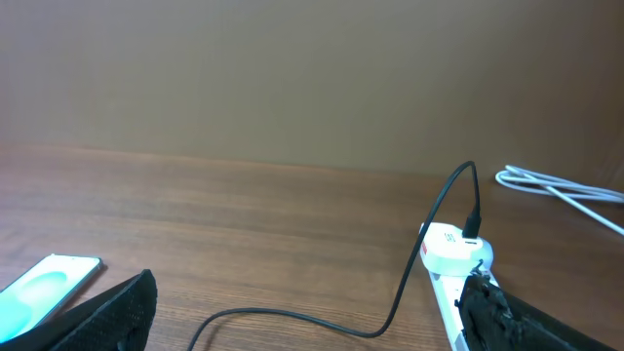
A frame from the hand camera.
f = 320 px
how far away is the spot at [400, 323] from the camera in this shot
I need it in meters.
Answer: approximately 0.310 m
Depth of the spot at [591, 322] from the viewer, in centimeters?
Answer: approximately 32.2 cm
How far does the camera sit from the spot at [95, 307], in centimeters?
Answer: approximately 7.0 cm
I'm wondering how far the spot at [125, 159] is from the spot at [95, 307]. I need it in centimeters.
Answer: approximately 65.6 cm
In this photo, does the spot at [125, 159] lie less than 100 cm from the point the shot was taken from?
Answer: yes
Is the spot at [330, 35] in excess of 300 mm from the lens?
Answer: yes
